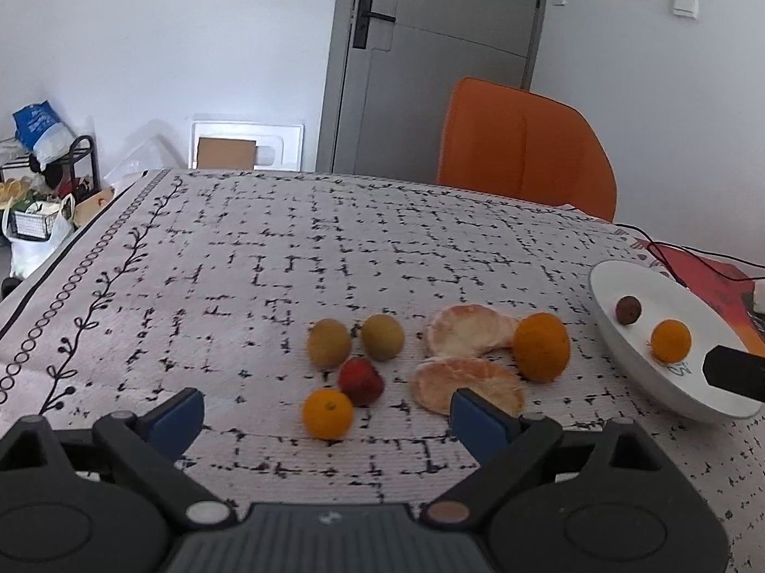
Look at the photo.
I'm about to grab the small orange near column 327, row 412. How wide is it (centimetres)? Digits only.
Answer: 2.4
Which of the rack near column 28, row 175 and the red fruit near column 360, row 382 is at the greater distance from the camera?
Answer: rack
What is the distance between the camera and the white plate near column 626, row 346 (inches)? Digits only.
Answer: 8.6
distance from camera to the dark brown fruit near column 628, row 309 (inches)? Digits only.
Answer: 11.1
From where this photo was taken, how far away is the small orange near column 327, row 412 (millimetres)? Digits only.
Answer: 182
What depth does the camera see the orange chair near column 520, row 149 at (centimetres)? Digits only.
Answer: 74.7
